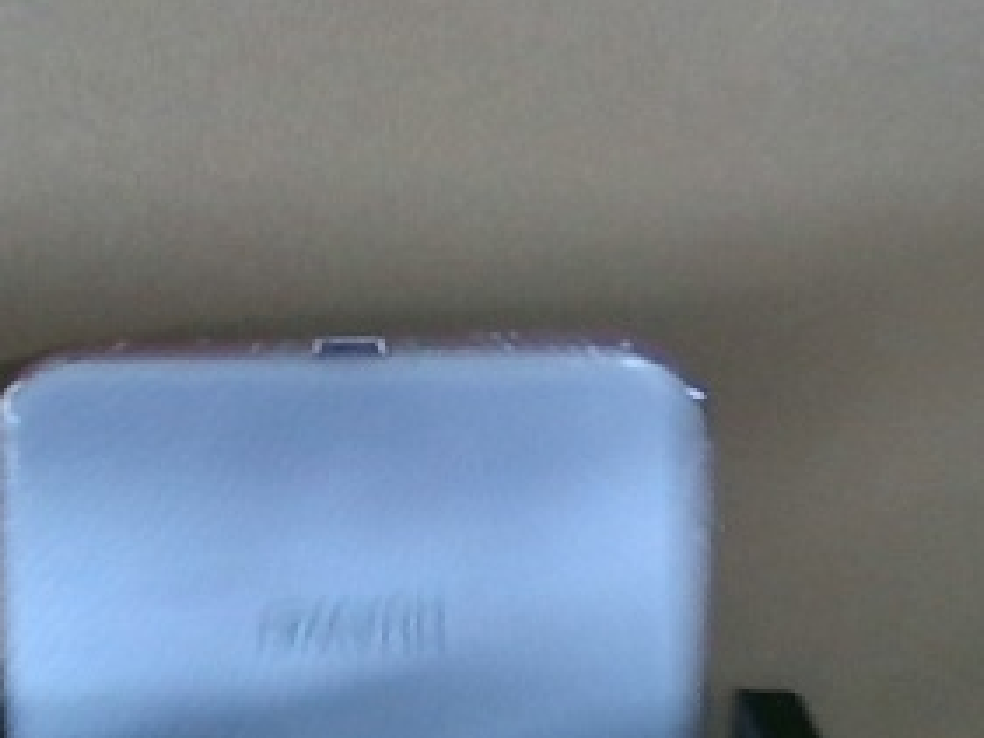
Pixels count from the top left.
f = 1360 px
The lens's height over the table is 162 millimeters.
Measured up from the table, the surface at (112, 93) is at 0 millimeters.
